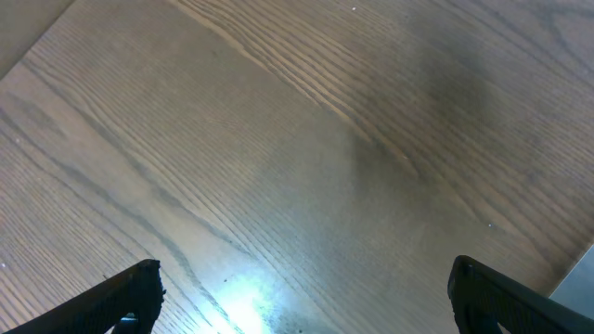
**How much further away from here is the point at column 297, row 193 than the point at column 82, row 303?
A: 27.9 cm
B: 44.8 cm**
A

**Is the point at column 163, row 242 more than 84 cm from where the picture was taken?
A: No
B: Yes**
A

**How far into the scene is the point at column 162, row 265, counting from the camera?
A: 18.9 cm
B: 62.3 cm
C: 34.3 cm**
C

